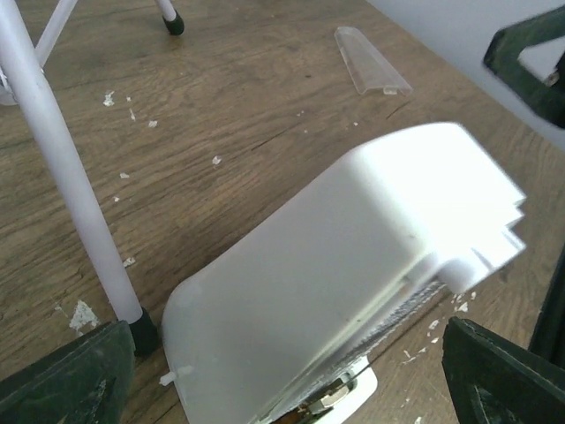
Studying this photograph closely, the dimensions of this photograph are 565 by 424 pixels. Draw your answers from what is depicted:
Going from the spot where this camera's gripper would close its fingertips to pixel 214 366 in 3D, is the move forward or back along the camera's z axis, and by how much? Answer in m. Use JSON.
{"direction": "forward", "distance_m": 0.046}

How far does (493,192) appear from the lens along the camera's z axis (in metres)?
0.071

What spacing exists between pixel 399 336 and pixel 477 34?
1.757 ft

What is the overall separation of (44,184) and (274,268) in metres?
0.237

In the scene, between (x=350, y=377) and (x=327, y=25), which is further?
(x=327, y=25)

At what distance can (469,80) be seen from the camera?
1.800ft

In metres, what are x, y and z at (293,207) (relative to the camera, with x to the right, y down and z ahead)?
(0.002, -0.002, 0.081)

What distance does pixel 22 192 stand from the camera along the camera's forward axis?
242mm

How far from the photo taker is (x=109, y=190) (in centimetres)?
26.2

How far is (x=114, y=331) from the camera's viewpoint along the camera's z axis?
8.6 cm

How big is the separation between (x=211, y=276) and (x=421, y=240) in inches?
3.30

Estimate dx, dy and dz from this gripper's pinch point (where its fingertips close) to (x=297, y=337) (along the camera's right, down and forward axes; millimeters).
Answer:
(2, -2, -4)

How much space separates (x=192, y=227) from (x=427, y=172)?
0.734 ft

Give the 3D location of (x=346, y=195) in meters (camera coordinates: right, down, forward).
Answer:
(0.012, -0.004, 0.068)

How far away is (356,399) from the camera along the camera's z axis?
16.9cm

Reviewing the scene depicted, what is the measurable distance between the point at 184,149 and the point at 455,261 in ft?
0.914

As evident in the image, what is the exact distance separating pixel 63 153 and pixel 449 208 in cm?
15.1

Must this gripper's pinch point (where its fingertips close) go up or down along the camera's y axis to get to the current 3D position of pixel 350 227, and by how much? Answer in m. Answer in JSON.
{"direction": "up", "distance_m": 0.032}

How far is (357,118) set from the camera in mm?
405

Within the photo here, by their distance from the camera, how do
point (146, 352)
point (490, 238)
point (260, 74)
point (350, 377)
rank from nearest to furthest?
point (490, 238) < point (350, 377) < point (146, 352) < point (260, 74)

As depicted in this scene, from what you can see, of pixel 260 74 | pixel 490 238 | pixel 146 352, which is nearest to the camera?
pixel 490 238

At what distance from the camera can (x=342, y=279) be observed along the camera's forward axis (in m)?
0.074

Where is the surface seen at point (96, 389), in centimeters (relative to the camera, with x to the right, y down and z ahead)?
(-4.4, 4.0, 7.9)

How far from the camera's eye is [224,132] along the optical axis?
330mm

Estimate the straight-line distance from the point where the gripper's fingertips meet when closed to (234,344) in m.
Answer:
0.034

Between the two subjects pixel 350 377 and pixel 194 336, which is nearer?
pixel 194 336

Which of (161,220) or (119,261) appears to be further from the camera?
(161,220)
